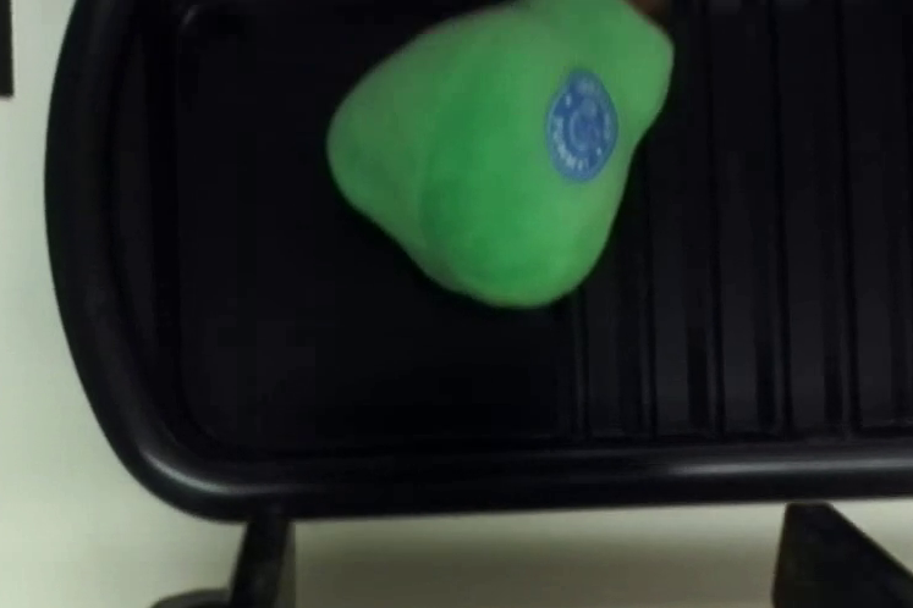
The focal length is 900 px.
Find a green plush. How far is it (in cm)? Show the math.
Pixel: (493, 123)
Opposite edges: (420, 37), (614, 217)
Apparent size = sqrt((614 - 420)**2 + (217 - 37)**2) = 265 px
True size ~ 5.9 cm
Distance from the camera = focal length * true size / apparent size = 900 * 5.9 / 265 = 20.0 cm
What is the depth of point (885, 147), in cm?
23.5
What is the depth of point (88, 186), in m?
0.220
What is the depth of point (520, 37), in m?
0.185
